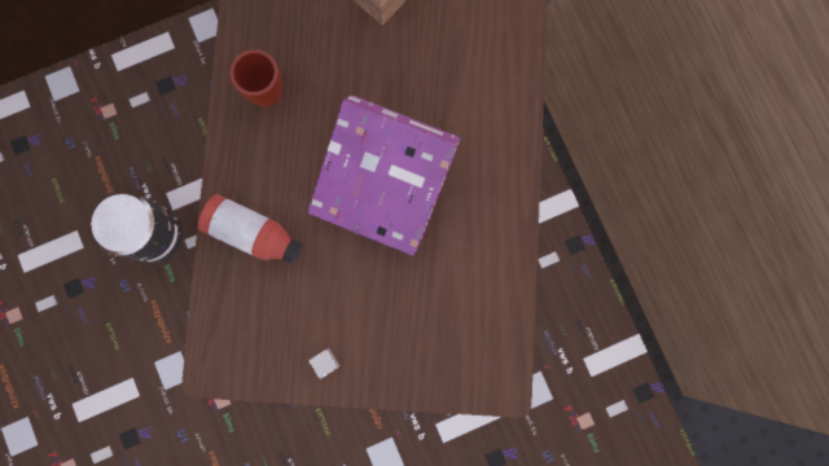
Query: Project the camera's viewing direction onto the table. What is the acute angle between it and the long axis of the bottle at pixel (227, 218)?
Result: around 66 deg
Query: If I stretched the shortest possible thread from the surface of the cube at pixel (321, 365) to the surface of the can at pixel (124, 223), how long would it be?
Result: around 8.8 inches
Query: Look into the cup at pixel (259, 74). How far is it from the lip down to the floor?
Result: around 2.8 inches
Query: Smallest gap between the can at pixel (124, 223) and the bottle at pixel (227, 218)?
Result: around 1.1 inches
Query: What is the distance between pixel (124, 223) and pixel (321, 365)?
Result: around 11.2 inches
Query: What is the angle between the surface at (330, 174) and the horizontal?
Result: around 28 deg
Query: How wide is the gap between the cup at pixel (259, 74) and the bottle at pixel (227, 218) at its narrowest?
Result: around 4.9 inches
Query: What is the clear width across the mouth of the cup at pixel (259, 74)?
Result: around 1.9 inches
